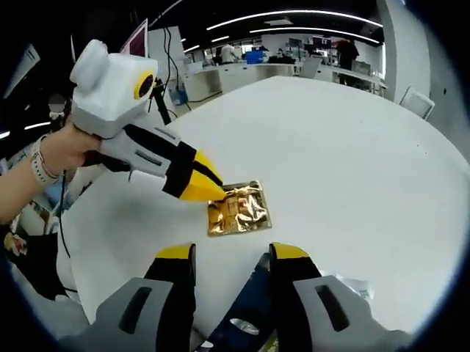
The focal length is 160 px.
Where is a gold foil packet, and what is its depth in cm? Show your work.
Pixel: (242, 212)
Opposite edges: (209, 213), (266, 203)
Size in pixels = √((266 − 209)² + (213 − 203)²) = 58 px
True size ≈ 6.3 cm
Depth = focal length × true size / size in pixels = 160 × 6.3 / 58 = 17.4 cm
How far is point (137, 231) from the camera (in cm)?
16.0
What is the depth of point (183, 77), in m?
2.804
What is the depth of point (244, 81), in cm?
215.3
